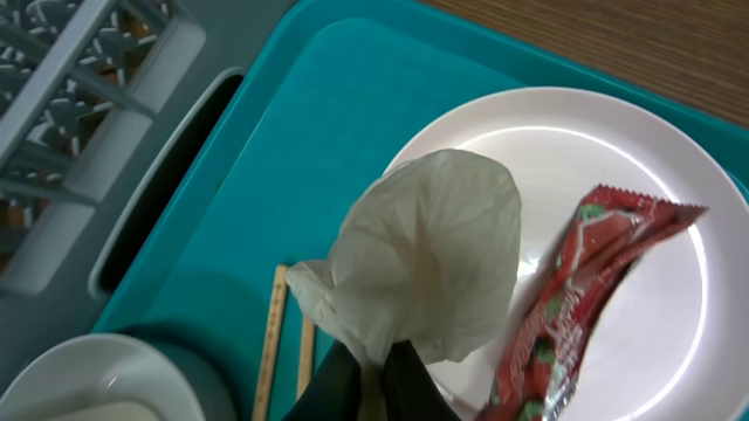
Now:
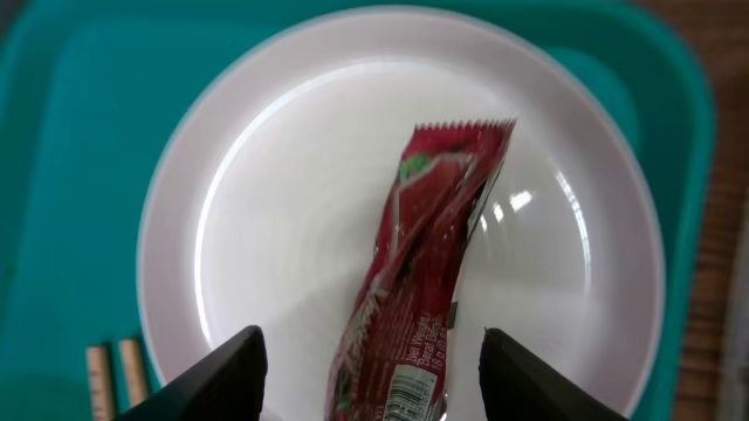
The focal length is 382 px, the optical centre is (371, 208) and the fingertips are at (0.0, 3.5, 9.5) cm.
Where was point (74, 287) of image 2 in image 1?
[273, 212]
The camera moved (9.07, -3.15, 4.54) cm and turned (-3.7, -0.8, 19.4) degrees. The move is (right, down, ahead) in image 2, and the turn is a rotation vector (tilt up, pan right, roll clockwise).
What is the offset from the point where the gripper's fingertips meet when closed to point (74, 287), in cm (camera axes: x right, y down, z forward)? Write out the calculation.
Match in image 1: (273, 212)
Lens distortion: small
With the camera's turn undone = (273, 212) rotated by (3.7, 0.8, -19.4) degrees = (281, 219)
Parallax in x = 281 - 74 = 207 px
Pixels from centre = 281 - 371 = -90 px
Depth = (focal length · move right - pixels from centre · move ahead) / parallax = (382 · 9.07 - (-90) · 4.54) / 207 = (3464.74 - (-408.6)) / 207 = 3873.34 / 207 = 18.7 cm
Right of the camera ≈ -14.8 cm
Down from the camera ≈ 3.9 cm
From the fingertips = (right, down, depth) - fingertips = (-14.8, 3.9, 18.7) - (0.0, 3.5, 9.5) = (-14.8, 0.4, 9.2) cm
Is that point where the fingertips would close? no
